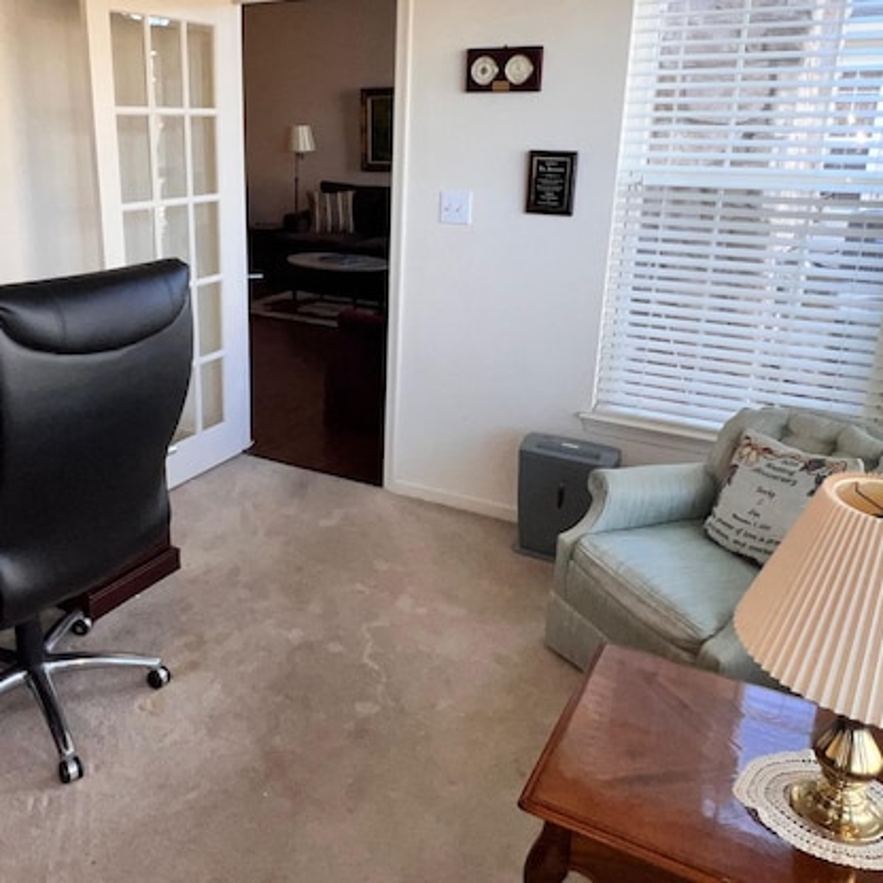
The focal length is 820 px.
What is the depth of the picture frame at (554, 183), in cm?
282.8
